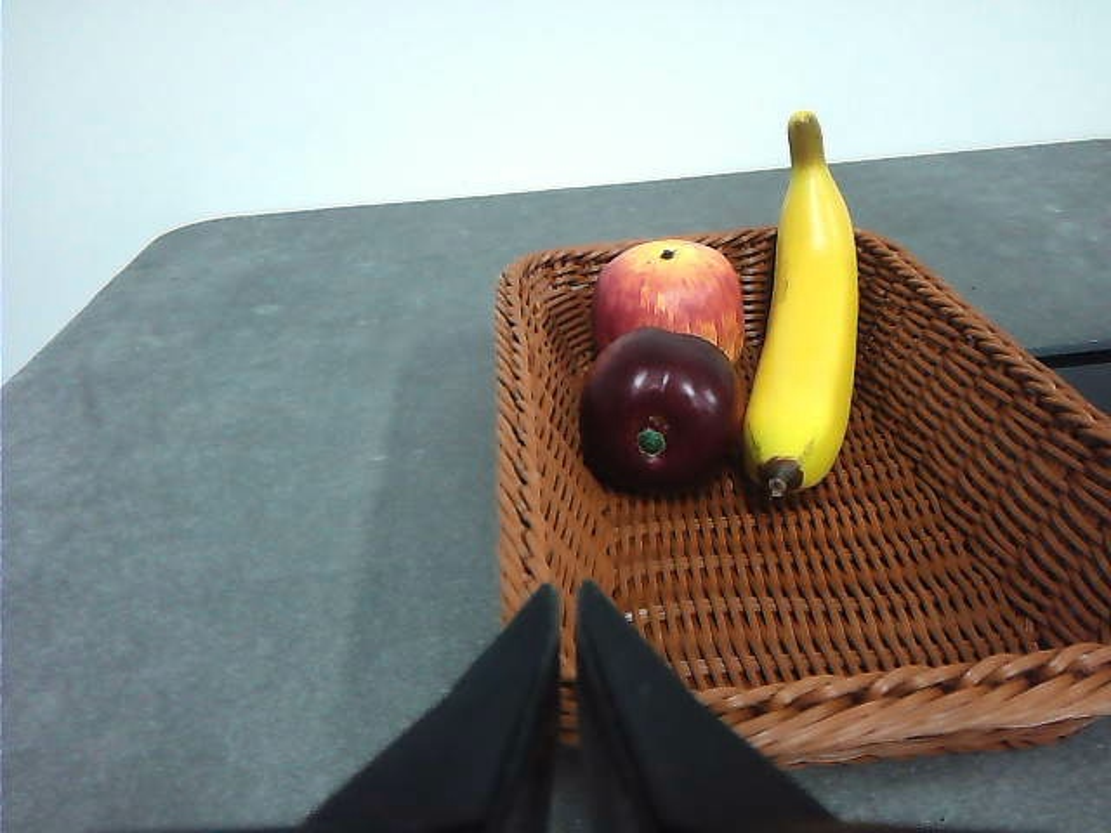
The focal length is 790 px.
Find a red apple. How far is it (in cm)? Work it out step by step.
Pixel: (669, 285)
Endpoints: (596, 290), (739, 303)
Size in the image = √((739 − 596)² + (303 − 290)²) = 144 px
Actual size ≈ 6.3 cm
Depth = focal length × actual size ÷ size in the image = 790 × 6.3 ÷ 144 = 34.6 cm
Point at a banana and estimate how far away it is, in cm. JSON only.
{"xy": [795, 417], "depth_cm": 28.7}
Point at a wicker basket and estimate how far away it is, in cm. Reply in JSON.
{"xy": [915, 606], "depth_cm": 26.0}
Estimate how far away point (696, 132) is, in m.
0.687
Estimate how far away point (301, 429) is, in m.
0.391
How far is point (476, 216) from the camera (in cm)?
65.2
